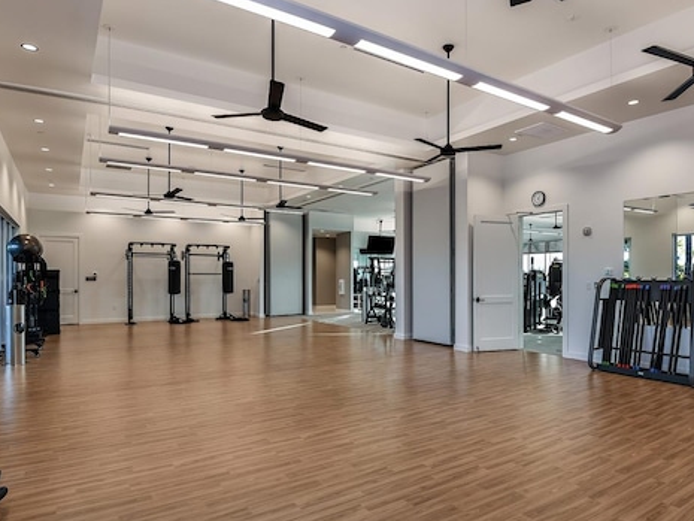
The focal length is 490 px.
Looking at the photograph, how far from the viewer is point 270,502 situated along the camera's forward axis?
2649 millimetres

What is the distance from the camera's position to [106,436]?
3803 millimetres

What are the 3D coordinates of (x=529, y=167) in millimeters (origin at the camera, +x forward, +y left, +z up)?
(7985, -3023, 1523)

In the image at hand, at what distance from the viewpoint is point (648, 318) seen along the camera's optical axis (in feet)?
20.0

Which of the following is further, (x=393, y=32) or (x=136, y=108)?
(x=136, y=108)

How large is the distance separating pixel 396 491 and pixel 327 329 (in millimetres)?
8646

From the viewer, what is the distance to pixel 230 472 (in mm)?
3065

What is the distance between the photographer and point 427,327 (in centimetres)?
901

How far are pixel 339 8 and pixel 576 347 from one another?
5615 millimetres

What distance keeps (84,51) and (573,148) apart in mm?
6378

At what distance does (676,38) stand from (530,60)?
62.7 inches

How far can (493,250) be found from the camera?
815 centimetres

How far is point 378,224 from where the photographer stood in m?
17.8

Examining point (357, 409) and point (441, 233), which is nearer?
point (357, 409)

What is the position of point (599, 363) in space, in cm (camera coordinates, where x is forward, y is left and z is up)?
(637, -342, -140)

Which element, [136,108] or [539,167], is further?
[539,167]

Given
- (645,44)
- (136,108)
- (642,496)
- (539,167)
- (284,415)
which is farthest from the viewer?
(539,167)

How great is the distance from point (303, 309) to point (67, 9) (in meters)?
11.9

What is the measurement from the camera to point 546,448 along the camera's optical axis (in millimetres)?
3368

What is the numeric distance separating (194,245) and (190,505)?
11620 mm

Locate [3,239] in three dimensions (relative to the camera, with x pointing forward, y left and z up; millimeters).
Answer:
(8539, 5758, 335)

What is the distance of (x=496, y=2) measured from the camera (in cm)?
480

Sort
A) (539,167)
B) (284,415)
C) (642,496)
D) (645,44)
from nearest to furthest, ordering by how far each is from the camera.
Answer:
(642,496), (284,415), (645,44), (539,167)
